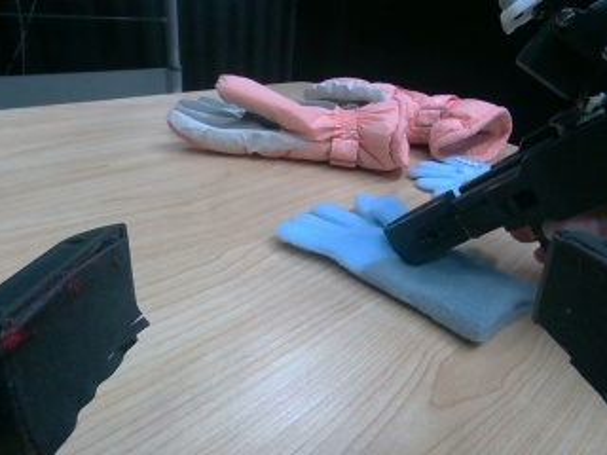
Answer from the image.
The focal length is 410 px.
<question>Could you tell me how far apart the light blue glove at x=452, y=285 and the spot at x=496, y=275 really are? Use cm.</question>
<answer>Around 2.8 centimetres, point to point.</answer>
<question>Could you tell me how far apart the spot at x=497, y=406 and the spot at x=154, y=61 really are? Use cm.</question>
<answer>Around 177.6 centimetres, point to point.</answer>
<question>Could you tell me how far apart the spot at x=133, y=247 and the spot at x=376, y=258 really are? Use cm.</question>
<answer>Around 13.3 centimetres, point to point.</answer>
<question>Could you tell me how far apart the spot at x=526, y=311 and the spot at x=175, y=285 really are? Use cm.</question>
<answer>Around 17.5 centimetres, point to point.</answer>
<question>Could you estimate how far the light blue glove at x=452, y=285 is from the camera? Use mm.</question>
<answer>That's 201 millimetres.</answer>
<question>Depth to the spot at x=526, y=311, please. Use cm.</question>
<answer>I'd estimate 20.6 centimetres.</answer>
